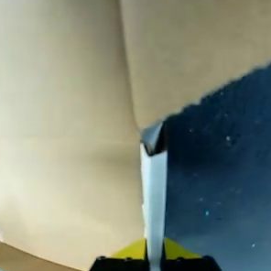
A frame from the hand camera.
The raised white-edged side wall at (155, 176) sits 0.065 meters from the camera.
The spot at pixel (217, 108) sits 0.082 meters from the camera.
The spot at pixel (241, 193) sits 0.090 meters from the camera.
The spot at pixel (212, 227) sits 0.101 meters from the camera.
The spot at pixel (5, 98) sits 0.100 meters from the camera.
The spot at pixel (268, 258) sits 0.100 meters from the camera.
